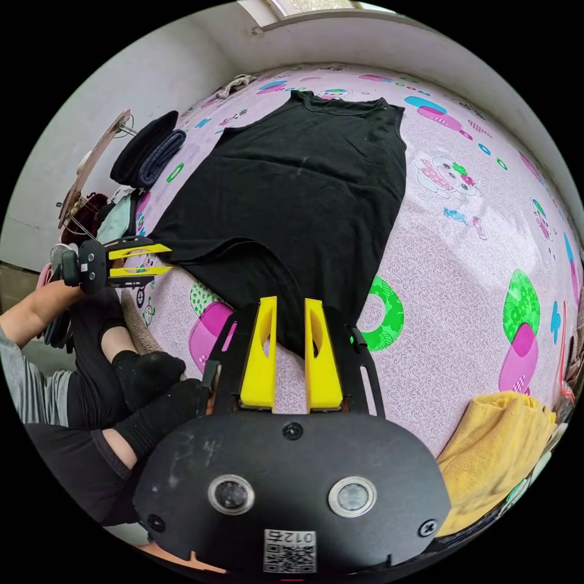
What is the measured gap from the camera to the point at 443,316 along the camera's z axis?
284mm

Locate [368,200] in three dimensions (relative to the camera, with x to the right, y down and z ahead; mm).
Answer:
(184, -241, 352)

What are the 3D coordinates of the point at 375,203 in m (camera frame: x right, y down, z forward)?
(0.197, -0.230, 0.344)

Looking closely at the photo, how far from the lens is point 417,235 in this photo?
317 mm

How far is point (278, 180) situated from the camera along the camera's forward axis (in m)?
0.435

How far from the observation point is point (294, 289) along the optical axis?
376 mm

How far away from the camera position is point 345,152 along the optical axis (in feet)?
1.279

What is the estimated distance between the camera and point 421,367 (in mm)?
285

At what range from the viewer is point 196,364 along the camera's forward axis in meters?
0.432

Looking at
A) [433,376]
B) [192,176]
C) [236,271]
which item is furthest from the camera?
[192,176]

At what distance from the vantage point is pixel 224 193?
49.0 cm

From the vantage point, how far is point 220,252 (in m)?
0.448

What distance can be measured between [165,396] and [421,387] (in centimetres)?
65.6

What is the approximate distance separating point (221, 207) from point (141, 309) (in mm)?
547

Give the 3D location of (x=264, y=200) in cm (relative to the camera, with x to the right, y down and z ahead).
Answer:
(-8.1, -28.2, 43.6)

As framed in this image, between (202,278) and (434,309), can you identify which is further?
(202,278)

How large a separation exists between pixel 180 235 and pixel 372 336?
67.9 cm

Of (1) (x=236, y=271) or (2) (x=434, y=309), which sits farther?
(1) (x=236, y=271)

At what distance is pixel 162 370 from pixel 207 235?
413 mm

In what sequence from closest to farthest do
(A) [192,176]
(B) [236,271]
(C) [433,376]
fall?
(C) [433,376] → (B) [236,271] → (A) [192,176]

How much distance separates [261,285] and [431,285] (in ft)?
1.268

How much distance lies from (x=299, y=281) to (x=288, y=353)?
162mm
